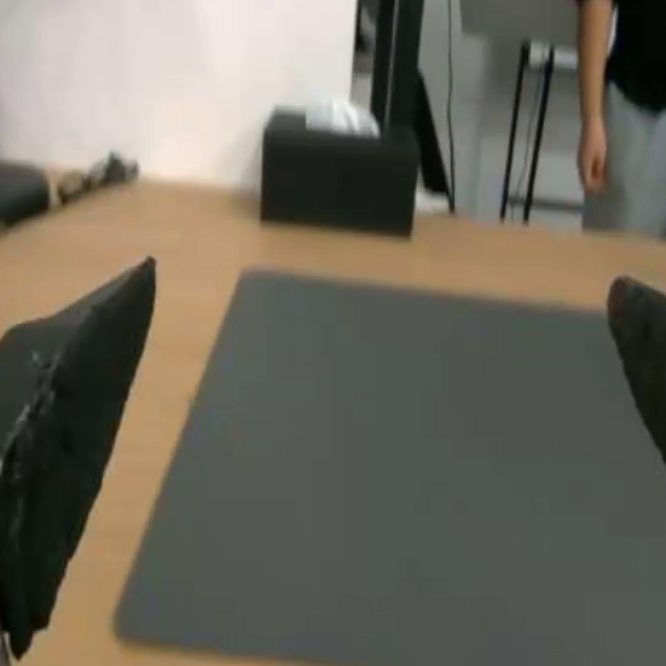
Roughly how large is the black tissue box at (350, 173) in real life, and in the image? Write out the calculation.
True span ~ 19.6 cm
Edges: (263, 164), (416, 180)
Apparent span = sqrt((416 - 263)**2 + (180 - 164)**2) = 154 px
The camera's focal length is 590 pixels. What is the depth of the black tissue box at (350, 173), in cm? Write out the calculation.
Depth = focal length * true span / apparent span = 590 * 19.6 / 154 = 75.1 cm
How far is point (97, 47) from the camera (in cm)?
83.5
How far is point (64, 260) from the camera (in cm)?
63.3
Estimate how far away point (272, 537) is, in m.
0.35
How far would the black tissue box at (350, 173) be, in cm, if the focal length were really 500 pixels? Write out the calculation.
Depth = focal length * true span / apparent span = 500 * 19.6 / 154 = 63.6 cm
